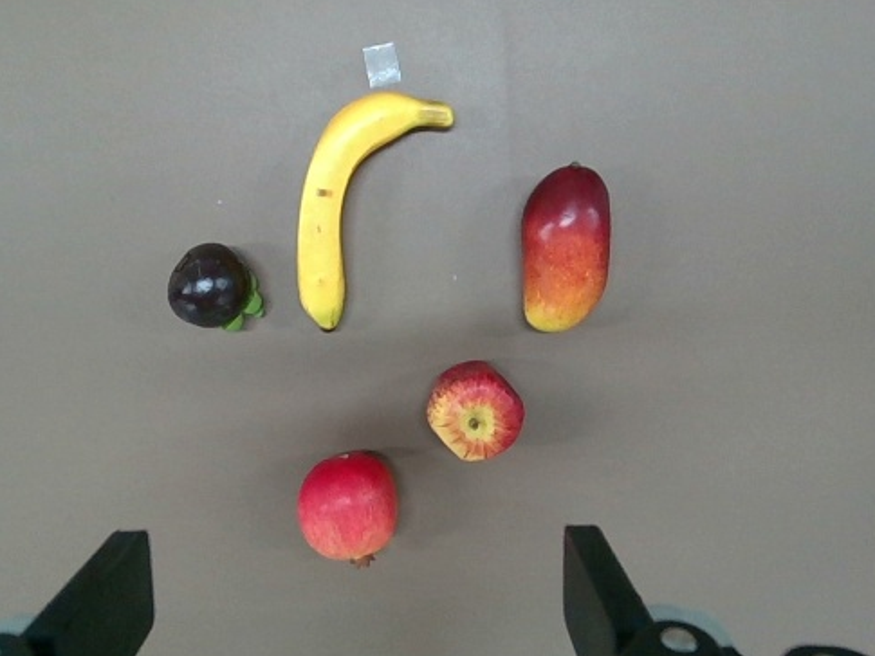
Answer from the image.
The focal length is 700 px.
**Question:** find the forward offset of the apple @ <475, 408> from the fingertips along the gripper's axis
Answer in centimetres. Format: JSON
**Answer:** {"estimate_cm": 33.3}

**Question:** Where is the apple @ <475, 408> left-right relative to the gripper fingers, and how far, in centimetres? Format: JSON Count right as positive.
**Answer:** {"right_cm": 5.9}

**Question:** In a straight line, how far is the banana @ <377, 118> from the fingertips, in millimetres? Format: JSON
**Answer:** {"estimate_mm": 381}

